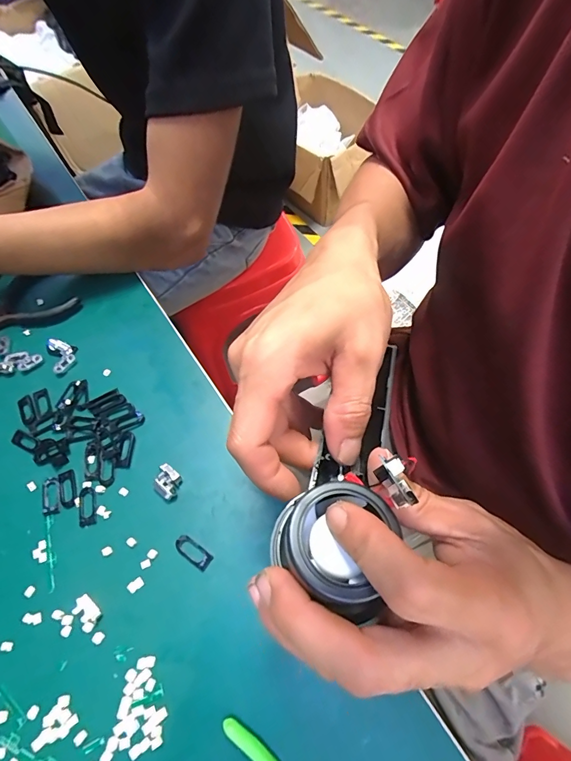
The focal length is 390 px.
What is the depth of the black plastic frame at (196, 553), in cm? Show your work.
Opposite edges: (176, 539), (208, 565)
Physical size ≈ 2.9 cm
Size in pixels = √((208 - 176)² + (565 - 539)²) = 41 px
Distance = focal length · physical size / size in pixels = 390 · 2.9 / 41 = 27.6 cm
